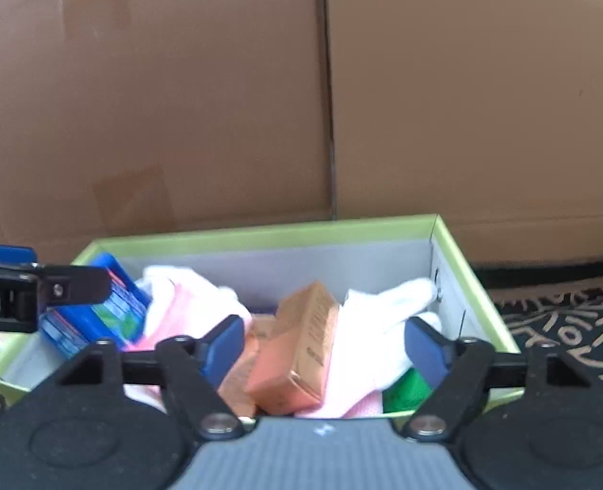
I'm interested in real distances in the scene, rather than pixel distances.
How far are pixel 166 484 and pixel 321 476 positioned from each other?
0.02 metres

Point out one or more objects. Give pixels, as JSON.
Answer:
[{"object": "copper-coloured carton", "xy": [303, 344]}, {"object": "blue carton", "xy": [97, 312]}, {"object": "lime-green box", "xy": [265, 230]}]

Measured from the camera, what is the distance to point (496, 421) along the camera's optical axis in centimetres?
5.2

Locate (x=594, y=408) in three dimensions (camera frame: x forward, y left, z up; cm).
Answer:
(4.7, -5.7, -3.3)

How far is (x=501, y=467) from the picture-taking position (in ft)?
0.13

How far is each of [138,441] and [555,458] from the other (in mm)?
69

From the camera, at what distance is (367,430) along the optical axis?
5.7cm

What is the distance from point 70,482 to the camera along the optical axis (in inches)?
1.44

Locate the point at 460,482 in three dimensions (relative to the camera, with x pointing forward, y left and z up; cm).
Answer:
(4.1, -2.3, -3.6)

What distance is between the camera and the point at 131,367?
0.08 meters

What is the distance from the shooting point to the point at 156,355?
84 mm

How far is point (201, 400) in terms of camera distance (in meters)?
0.07

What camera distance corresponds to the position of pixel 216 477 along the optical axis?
45 millimetres

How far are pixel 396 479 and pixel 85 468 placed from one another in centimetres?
4.9
